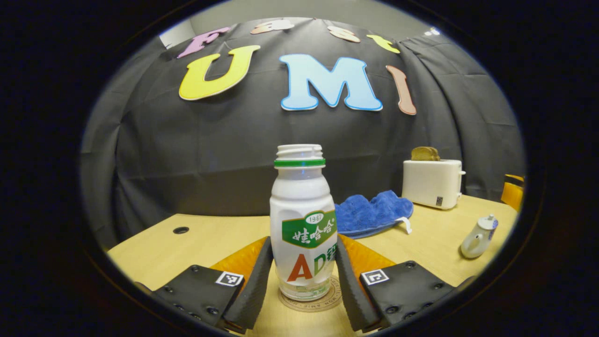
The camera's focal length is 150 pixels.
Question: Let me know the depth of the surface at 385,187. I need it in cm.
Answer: About 51.9 cm.

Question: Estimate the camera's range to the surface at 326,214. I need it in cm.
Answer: About 9.9 cm.

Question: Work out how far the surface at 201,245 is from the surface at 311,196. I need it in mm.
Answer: About 354 mm.

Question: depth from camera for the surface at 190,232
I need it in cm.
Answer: About 32.5 cm.

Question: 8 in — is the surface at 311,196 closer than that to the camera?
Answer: Yes.

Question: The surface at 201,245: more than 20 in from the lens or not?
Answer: No.

